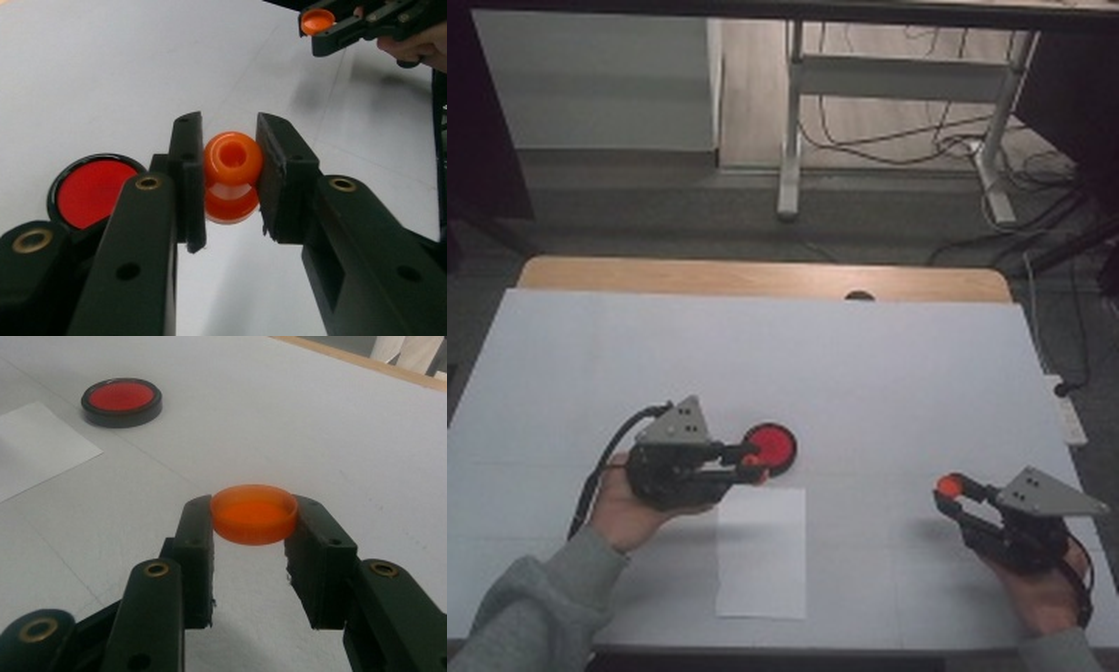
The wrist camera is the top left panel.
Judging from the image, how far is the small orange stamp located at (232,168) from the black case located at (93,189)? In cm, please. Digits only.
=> 13
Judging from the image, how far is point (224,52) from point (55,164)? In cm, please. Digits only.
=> 22
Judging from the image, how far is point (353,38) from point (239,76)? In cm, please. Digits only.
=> 11
